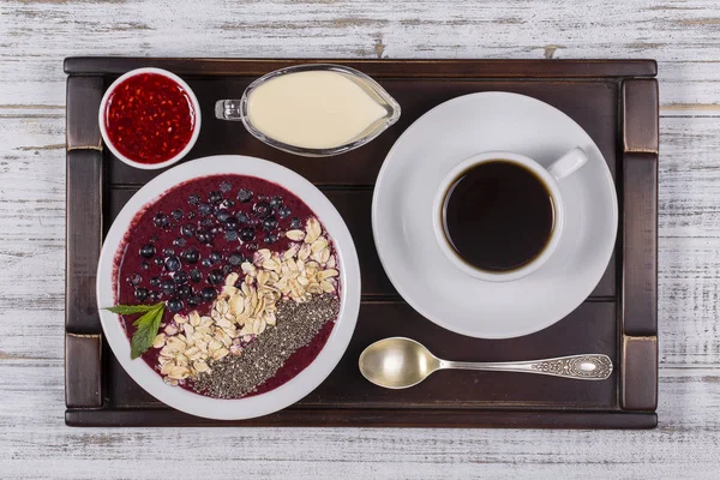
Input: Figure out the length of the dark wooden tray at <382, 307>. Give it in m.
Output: About 0.359 m, I think.
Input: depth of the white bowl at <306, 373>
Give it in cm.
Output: 61.3 cm, roughly.
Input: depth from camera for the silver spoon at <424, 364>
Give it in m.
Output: The depth is 0.630 m.
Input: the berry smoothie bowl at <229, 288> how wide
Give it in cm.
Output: Something like 15.5 cm.
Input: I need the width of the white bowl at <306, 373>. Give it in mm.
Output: Something like 154 mm.
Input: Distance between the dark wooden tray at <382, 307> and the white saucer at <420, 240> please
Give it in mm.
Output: ~54 mm
